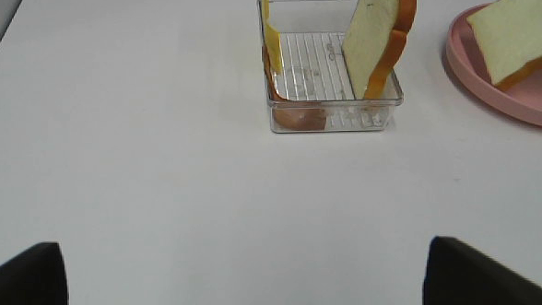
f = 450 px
To line the gripper up with the bread at 374,41, it should move 5.4in right and 0.5in up.
In the gripper's forward direction, the gap from the tips to the bread at 374,41 measures 14.6in.
